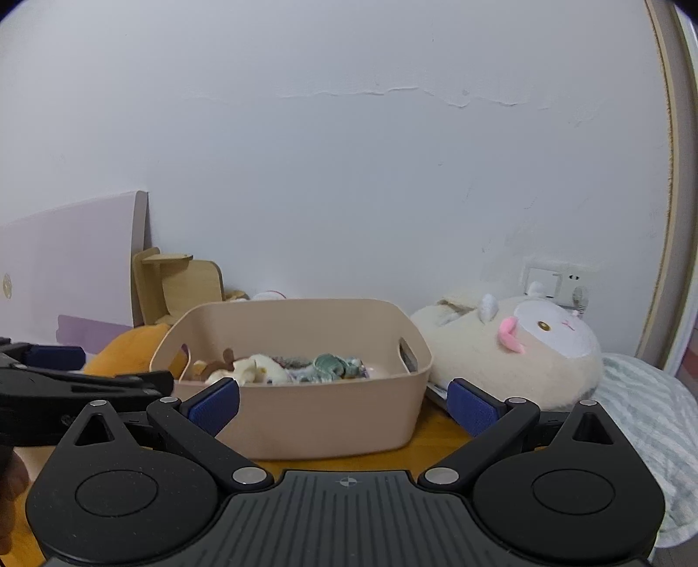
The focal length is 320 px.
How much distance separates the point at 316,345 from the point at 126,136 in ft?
2.106

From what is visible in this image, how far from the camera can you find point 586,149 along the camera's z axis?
1.456 feet

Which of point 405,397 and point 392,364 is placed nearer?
point 405,397

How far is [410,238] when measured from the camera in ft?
1.839

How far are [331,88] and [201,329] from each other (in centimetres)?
45.3

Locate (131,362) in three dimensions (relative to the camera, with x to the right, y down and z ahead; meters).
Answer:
(-0.258, 0.067, 0.320)

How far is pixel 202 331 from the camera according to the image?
1.417 ft

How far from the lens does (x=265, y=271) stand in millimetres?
618

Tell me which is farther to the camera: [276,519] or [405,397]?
[405,397]

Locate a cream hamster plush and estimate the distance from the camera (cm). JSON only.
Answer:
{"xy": [515, 349], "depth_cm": 31.7}

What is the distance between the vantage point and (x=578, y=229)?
0.503 m

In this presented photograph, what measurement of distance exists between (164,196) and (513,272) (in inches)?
28.33

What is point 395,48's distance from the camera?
434mm

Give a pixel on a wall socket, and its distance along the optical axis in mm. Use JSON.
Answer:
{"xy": [558, 274], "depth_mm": 537}

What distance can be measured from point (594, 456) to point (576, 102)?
0.667m

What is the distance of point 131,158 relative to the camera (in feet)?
1.836

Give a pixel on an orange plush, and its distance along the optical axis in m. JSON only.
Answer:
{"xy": [127, 353], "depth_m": 0.328}

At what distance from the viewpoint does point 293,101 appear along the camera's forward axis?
494 mm

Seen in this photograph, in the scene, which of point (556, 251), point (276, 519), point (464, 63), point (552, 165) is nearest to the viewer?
point (276, 519)

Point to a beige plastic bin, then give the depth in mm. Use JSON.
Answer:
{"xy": [331, 418], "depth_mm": 294}

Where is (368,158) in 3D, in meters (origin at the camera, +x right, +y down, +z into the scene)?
(0.033, -0.253, 0.519)

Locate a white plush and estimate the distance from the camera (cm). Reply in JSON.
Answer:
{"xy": [258, 369], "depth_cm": 37.2}
